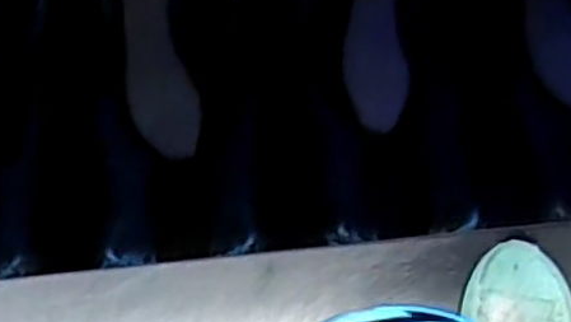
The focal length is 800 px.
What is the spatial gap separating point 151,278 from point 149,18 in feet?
0.892

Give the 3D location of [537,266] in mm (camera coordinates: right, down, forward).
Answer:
(188, 79, 594)

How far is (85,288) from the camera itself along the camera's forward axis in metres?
0.599

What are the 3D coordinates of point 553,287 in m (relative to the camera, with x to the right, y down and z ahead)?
(0.198, 0.093, 0.585)

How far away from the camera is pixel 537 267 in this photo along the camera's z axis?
59.4 centimetres

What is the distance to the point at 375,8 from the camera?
30.59 inches

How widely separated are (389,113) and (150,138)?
22.3 centimetres

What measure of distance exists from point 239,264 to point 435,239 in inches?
6.17

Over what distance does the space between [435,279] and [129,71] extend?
341 mm

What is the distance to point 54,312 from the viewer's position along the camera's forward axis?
589mm

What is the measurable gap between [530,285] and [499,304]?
0.101 ft

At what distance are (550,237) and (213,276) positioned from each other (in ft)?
0.890

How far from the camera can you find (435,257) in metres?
0.619

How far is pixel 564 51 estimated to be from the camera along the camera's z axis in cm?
75.2

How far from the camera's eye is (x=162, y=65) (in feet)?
2.447

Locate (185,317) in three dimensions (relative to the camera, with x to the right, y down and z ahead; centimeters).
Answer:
(-7.4, 11.5, 58.7)

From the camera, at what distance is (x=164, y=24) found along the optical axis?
75.9 centimetres

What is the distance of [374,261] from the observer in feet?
2.040
